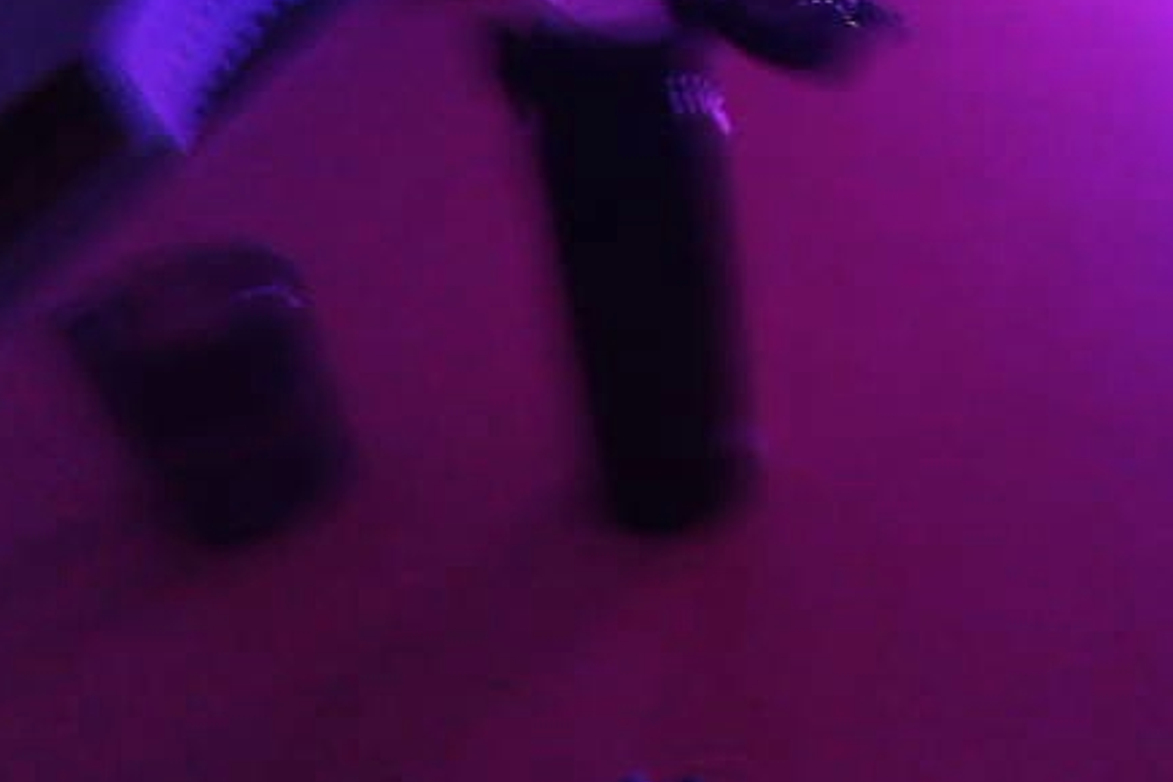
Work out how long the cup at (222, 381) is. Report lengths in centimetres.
About 11.5 centimetres.
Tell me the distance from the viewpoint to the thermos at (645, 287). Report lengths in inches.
Somewhere near 16.0 inches.
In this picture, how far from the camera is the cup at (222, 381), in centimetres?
It's about 45.3 centimetres away.
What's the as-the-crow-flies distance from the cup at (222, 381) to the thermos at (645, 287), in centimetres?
Estimated: 17.0 centimetres.
